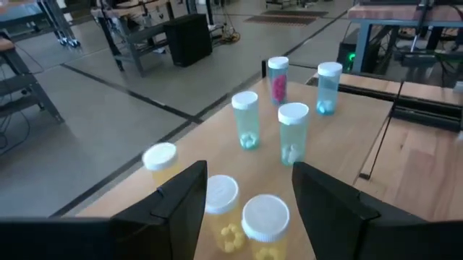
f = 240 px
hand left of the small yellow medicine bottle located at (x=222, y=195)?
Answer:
No.
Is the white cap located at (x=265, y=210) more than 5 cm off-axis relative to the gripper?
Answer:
No.
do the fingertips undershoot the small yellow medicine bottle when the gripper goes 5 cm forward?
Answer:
No.
